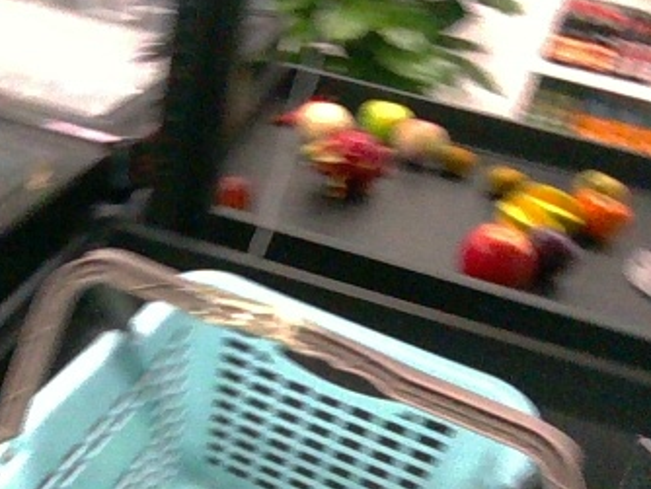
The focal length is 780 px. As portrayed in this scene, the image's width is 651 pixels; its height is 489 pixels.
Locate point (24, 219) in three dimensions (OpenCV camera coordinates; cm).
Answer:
(-28.5, -2.5, 71.2)

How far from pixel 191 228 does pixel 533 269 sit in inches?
20.68

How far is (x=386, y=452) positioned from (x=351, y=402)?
0.164ft

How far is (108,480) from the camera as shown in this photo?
55.1 centimetres

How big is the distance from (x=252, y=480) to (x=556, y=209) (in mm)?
829

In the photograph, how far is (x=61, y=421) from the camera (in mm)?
458

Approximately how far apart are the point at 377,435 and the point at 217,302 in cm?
29.0

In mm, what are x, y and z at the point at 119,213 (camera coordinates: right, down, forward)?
(-250, -38, 931)

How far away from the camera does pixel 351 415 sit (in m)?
0.619

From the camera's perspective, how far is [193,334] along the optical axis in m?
0.627

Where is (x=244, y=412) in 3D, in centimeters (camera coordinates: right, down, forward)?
(-6.8, 14.1, 64.3)

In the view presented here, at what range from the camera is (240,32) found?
0.848 meters

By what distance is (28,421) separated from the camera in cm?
42.5

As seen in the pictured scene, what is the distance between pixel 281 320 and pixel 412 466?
0.977 ft

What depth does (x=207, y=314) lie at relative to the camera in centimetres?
37.6

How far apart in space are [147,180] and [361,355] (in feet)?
2.110

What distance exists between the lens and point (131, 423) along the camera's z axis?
56.1cm

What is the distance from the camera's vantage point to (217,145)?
909 mm
